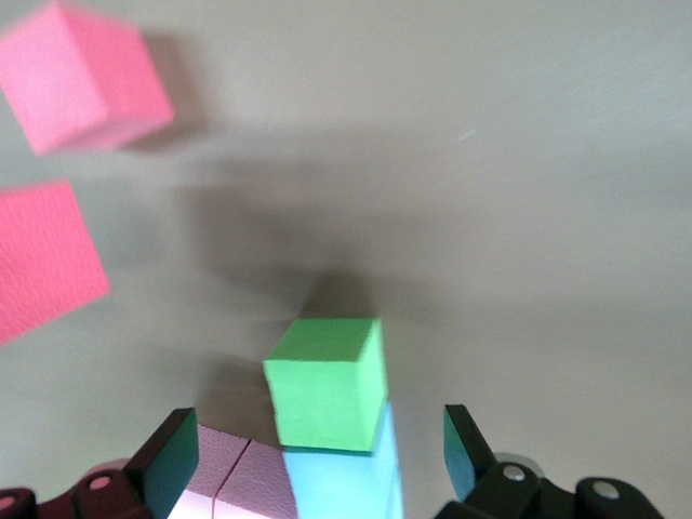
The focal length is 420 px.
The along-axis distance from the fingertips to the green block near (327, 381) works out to 3.0 inches.
